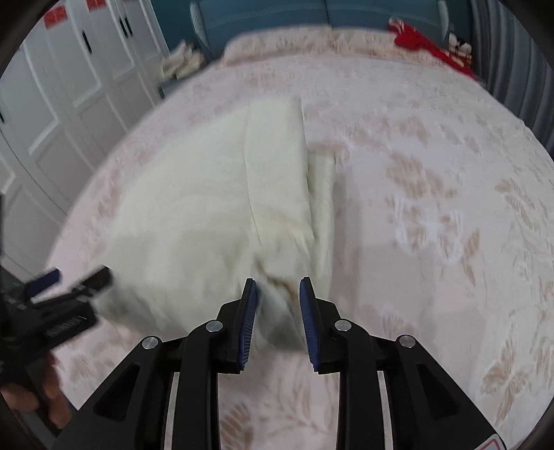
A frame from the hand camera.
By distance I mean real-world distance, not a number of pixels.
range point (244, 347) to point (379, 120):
47.3 cm
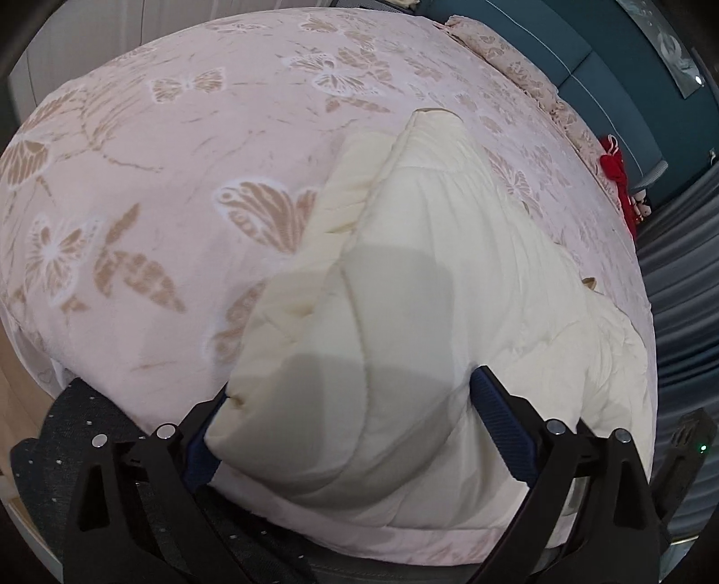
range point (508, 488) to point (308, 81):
36.6 cm
